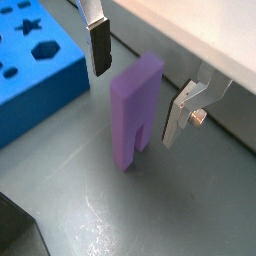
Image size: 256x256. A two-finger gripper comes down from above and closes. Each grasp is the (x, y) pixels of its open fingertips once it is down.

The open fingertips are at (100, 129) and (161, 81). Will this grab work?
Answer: Yes

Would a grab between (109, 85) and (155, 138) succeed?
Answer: Yes

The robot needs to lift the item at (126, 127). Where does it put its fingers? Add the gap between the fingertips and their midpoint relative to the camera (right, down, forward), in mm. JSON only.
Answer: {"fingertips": [[100, 109], [167, 98]], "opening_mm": 71, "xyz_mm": [11, -19, 160]}

